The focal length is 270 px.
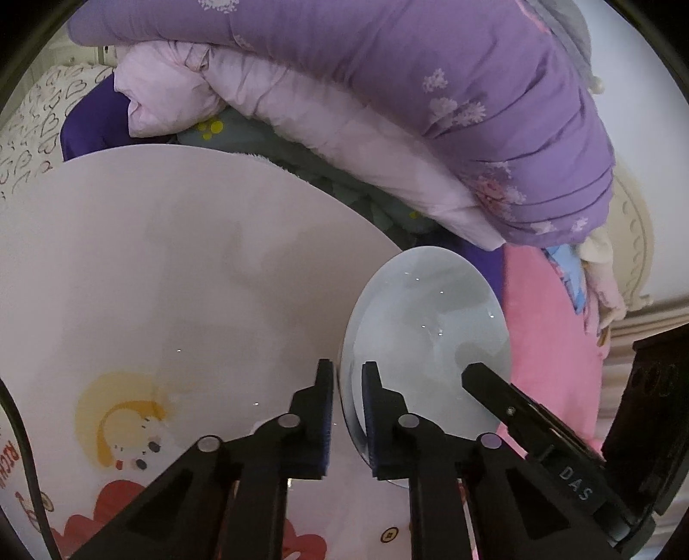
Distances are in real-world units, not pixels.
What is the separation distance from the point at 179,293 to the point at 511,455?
0.150 metres

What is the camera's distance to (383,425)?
0.080 meters

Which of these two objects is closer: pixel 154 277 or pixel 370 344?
pixel 154 277

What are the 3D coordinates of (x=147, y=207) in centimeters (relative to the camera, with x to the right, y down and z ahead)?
(-10.7, -4.9, 11.8)

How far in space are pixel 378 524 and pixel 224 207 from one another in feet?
0.728

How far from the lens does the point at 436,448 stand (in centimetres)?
6.6

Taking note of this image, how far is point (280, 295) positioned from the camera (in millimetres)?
145

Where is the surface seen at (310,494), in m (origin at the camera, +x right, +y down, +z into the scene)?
(-0.018, 0.111, 0.127)

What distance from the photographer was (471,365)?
16.3cm

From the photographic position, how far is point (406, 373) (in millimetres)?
158

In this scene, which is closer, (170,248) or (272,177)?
(170,248)

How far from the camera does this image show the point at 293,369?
5.51 inches

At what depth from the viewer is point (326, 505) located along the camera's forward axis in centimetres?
12.8

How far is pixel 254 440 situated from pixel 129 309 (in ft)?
0.308

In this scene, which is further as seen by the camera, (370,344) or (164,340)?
(370,344)

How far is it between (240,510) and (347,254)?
14.8 centimetres

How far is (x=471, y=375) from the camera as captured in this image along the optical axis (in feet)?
0.528
